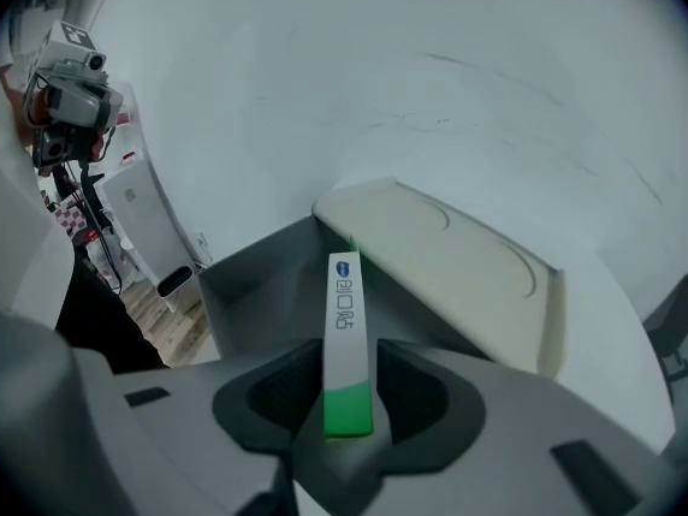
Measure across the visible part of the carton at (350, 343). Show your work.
True span ~ 2.4 cm
Opposite edges: (323, 344), (367, 343)
Apparent span = sqrt((367 - 323)**2 + (344 - 343)**2) = 44 px
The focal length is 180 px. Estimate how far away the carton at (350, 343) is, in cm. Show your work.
Distance = focal length * true span / apparent span = 180 * 2.4 / 44 = 9.8 cm
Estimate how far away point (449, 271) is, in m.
0.129
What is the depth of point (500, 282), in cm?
12.1
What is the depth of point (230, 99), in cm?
37.2
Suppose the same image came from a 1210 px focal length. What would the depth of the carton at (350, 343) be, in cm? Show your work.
Distance = focal length * true span / apparent span = 1210 * 2.4 / 44 = 66.0 cm
